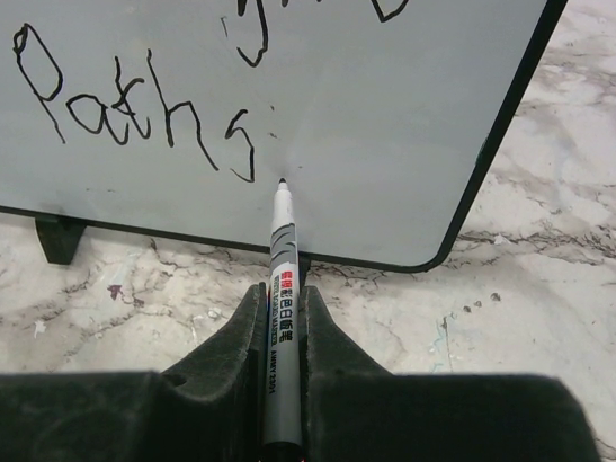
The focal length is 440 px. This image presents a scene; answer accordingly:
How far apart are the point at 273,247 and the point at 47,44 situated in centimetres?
11.8

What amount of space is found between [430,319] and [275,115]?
0.148 m

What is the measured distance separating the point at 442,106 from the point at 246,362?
124mm

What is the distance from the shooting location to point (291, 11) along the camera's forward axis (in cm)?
14.8

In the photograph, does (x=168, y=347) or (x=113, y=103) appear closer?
(x=113, y=103)

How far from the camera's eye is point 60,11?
0.160 metres

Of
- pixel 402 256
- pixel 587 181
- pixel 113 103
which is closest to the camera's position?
pixel 113 103

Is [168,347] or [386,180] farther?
[168,347]

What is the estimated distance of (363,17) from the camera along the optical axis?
146 mm

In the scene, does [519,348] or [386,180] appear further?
[519,348]

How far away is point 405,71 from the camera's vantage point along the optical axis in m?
0.158

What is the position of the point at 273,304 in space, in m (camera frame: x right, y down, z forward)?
(-0.011, 0.022, 0.133)

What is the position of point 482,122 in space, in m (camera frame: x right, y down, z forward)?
(0.066, -0.041, 0.168)

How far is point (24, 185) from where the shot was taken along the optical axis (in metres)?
0.239

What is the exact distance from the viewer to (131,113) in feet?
0.623

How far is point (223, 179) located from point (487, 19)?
12.8 cm

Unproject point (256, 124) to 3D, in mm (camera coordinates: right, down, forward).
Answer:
(-22, -44, 185)

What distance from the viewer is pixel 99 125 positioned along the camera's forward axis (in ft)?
0.649

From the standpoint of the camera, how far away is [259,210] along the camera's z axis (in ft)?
0.735

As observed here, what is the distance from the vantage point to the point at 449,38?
0.147m

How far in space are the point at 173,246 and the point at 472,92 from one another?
7.44 inches

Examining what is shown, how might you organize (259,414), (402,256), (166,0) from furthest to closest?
(402,256), (166,0), (259,414)

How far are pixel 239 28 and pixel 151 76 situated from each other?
43mm
